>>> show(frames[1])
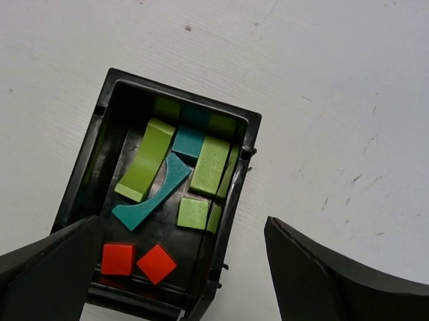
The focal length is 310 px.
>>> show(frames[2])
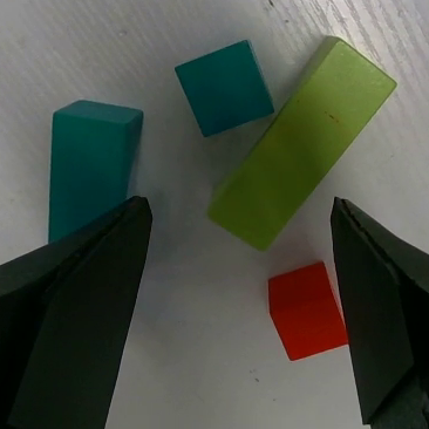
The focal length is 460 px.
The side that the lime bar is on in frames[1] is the left.
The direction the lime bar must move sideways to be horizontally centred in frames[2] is left.
